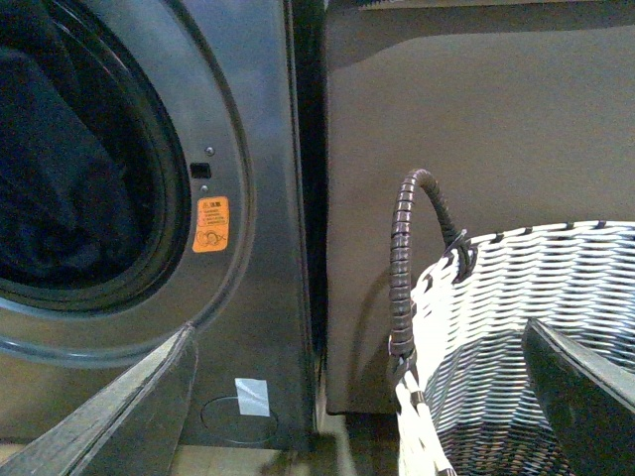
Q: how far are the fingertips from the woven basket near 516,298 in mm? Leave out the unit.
325
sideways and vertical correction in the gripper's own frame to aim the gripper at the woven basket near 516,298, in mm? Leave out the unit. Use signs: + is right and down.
(178, 161)
